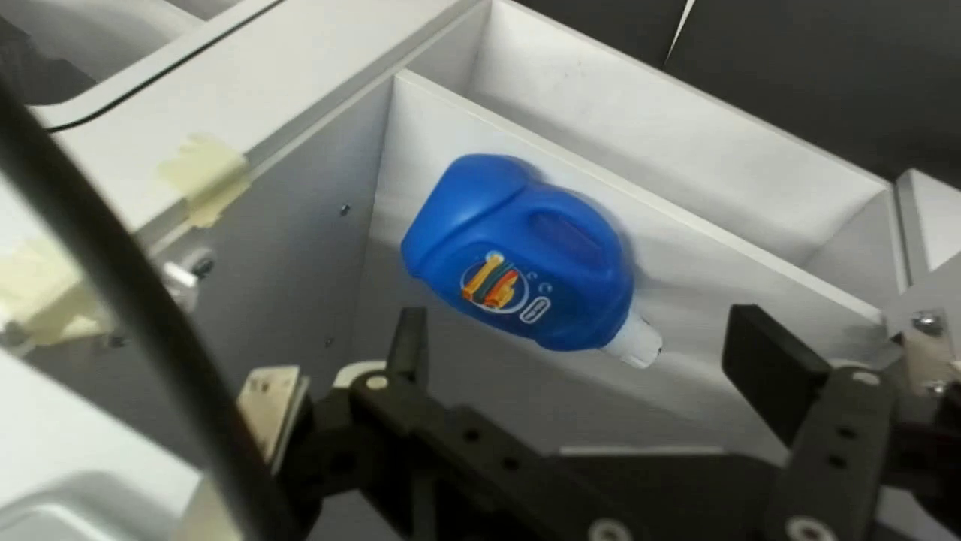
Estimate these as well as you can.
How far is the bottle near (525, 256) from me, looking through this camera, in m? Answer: It's 0.228 metres away.
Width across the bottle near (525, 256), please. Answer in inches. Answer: About 2.7 inches.
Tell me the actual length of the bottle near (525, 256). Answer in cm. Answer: Somewhere around 13.3 centimetres.
